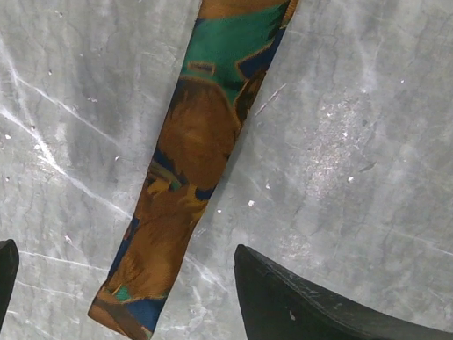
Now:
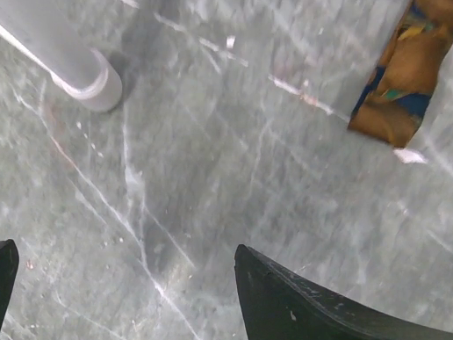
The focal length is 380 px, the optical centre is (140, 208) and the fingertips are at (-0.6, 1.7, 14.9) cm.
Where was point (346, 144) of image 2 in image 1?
out of view
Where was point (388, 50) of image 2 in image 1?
out of view
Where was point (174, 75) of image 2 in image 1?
out of view
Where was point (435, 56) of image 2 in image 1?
out of view
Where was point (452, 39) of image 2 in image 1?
out of view
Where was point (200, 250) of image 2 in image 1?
[117, 116]
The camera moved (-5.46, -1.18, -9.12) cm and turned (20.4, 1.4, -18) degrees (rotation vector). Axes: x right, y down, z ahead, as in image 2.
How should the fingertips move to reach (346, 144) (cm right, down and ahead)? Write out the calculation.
In image 1: out of view, so can't triangulate
Depth by eye: about 25.3 cm
Right of the camera: about 13.9 cm
Down from the camera: about -4.3 cm
From the fingertips = (right, down, depth) - fingertips = (13.9, -4.3, 25.3) - (-0.6, 1.7, 14.9) = (14.5, -6.0, 10.4) cm
Between the fingers? no
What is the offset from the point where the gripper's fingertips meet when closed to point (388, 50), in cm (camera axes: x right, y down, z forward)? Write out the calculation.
In image 1: out of view, so can't triangulate
Depth by eye: about 24.2 cm
Right of the camera: about 16.0 cm
Down from the camera: about -10.2 cm
From the fingertips = (right, down, depth) - fingertips = (16.0, -10.2, 24.2) - (-0.6, 1.7, 14.9) = (16.6, -11.9, 9.3) cm
Between the fingers? no
